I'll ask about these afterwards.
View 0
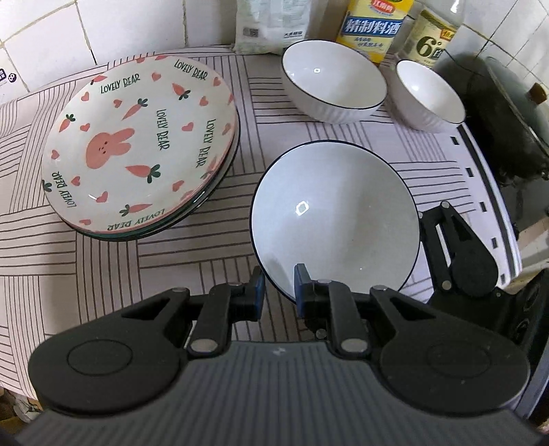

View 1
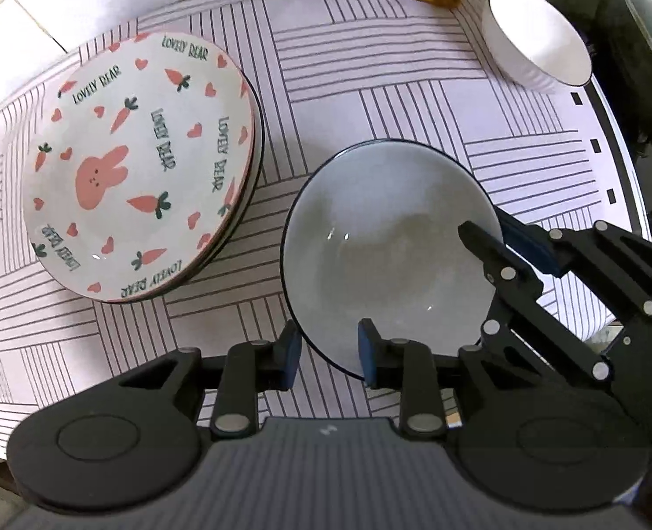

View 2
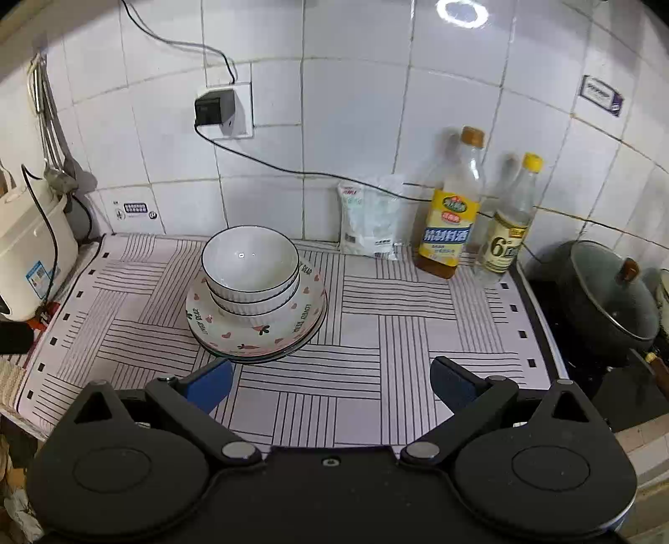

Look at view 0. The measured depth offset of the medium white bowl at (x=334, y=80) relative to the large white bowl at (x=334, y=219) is 9.3 centimeters.
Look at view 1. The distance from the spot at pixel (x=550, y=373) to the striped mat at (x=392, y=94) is 22.8 centimeters.
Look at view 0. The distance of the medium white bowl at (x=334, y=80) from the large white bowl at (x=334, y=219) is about 19.6 centimeters.
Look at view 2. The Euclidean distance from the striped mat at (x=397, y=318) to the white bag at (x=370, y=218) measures 16.7 centimeters.
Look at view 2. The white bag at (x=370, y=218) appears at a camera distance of 49.4 centimeters.
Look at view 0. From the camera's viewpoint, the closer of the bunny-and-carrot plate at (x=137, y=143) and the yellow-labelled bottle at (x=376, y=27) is the bunny-and-carrot plate.
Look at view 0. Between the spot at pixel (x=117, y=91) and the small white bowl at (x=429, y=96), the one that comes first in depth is the spot at pixel (x=117, y=91).
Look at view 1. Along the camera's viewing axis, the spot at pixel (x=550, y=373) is 9.8 centimeters out.
